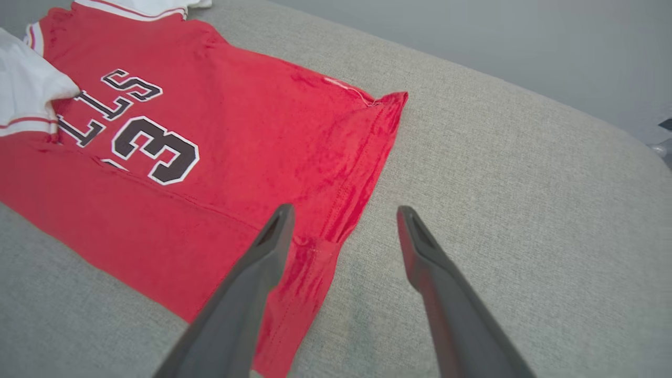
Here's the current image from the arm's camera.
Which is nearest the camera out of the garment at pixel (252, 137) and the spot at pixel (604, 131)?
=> the garment at pixel (252, 137)
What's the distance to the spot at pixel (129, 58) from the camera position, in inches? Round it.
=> 11 in
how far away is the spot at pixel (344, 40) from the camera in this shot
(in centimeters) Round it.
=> 31 cm
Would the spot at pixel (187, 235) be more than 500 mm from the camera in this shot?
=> no
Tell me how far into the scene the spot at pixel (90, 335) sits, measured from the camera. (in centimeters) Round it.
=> 18 cm
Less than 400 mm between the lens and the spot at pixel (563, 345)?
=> yes
